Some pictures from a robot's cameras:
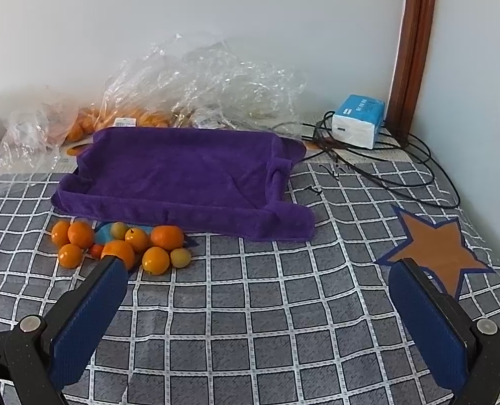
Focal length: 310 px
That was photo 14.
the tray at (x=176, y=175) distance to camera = 49 cm
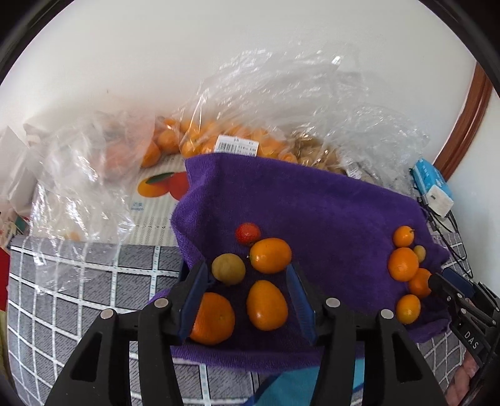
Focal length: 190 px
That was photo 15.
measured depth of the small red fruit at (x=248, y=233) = 17 cm
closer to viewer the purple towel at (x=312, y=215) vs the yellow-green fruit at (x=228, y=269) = the yellow-green fruit
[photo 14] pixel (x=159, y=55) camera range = 57 cm
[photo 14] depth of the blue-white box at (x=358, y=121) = 55 cm
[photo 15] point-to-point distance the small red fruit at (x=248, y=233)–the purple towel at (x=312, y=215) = 9 cm
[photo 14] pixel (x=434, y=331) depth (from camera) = 8 cm
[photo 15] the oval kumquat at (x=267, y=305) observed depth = 13 cm
